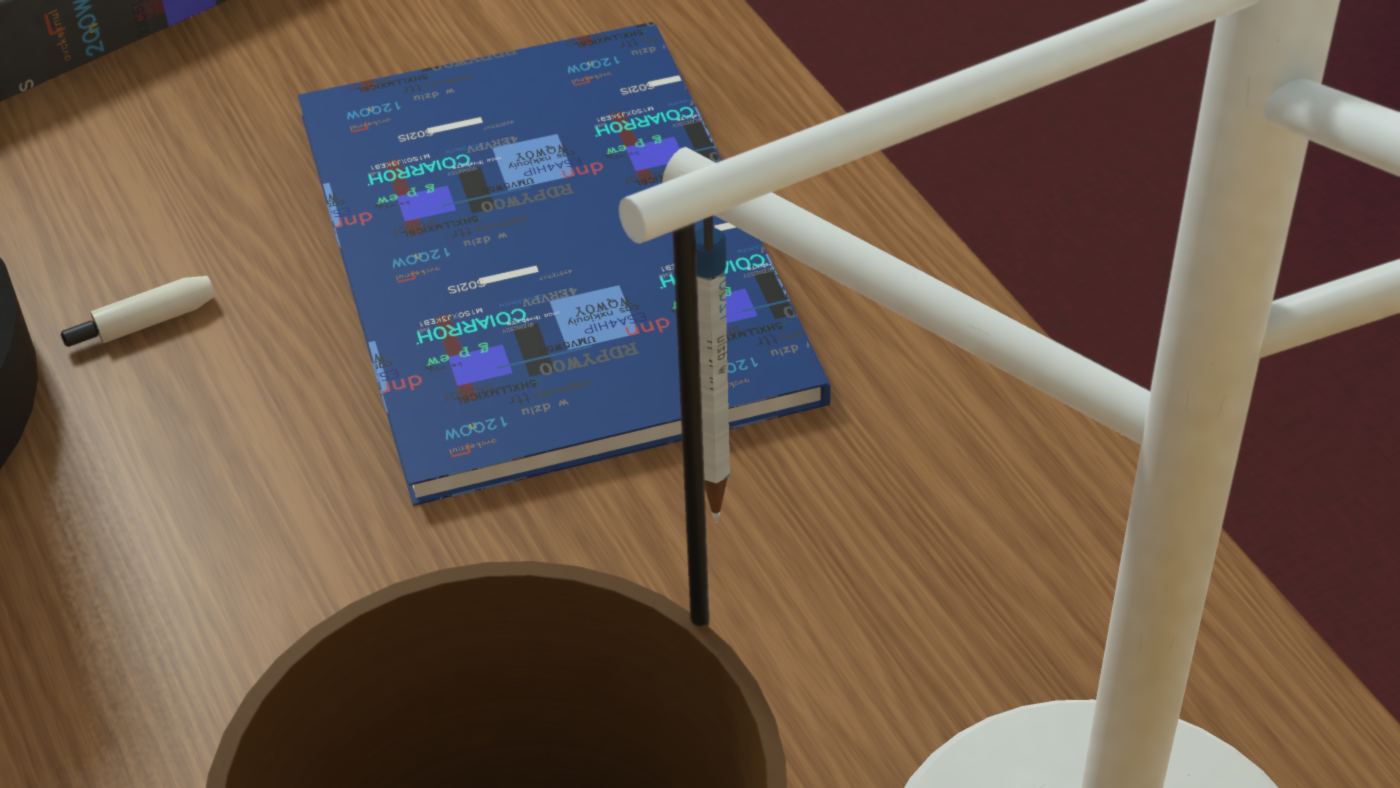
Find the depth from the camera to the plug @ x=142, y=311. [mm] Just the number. 692
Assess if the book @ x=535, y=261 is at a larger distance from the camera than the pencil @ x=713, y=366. yes
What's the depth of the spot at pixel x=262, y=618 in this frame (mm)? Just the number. 618
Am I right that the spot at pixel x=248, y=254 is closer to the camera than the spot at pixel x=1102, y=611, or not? no
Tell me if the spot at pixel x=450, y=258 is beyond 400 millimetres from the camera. yes
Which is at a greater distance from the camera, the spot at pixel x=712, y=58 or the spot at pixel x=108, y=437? spot at pixel x=712, y=58
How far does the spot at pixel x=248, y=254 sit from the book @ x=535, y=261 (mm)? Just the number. 97
